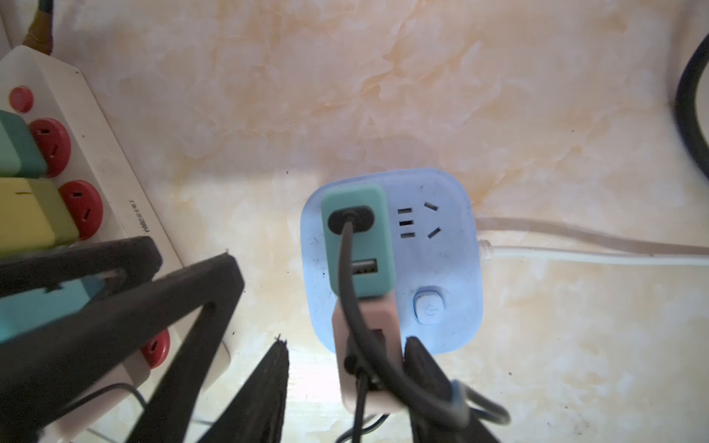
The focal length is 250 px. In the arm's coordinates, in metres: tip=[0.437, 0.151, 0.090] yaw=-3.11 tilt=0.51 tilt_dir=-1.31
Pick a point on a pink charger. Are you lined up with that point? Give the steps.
Pink charger: at (384, 318)
Spot straight below the gripper: (347, 355)
Offset right in the image ≈ 0.014 m
Offset up in the image ≈ 0.015 m
Image right, in the arm's axes = (cos(yaw), sin(yaw)) = (cos(-3.11), sin(-3.11)) = (-1.000, -0.032)
Image up, in the arm's axes = (-sin(yaw), cos(yaw)) = (0.032, -1.000)
Move = offset right × image right + offset up × image up = 0.014 × (-1.000, -0.032) + 0.015 × (0.032, -1.000) = (-0.014, -0.015) m
New position = tip + move = (0.437, 0.151) + (-0.014, -0.015) = (0.423, 0.136) m
Length of the move = √((-0.014)² + (-0.015)²) = 0.021 m
Lined up (within 0.02 m)? 0.021 ≥ 0.02, so no
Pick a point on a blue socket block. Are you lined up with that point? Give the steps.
Blue socket block: at (440, 250)
Spot straight below the gripper: (347, 355)
Offset right in the image ≈ 0.045 m
Offset up in the image ≈ 0.034 m
Image right, in the arm's axes = (cos(yaw), sin(yaw)) = (cos(-3.11), sin(-3.11)) = (-1.000, -0.032)
Image up, in the arm's axes = (-sin(yaw), cos(yaw)) = (0.032, -1.000)
Move = offset right × image right + offset up × image up = 0.045 × (-1.000, -0.032) + 0.034 × (0.032, -1.000) = (-0.044, -0.035) m
New position = tip + move = (0.437, 0.151) + (-0.044, -0.035) = (0.393, 0.116) m
Length of the move = √((-0.044)² + (-0.035)²) = 0.056 m
Lined up (within 0.02 m)? 0.056 ≥ 0.02, so no
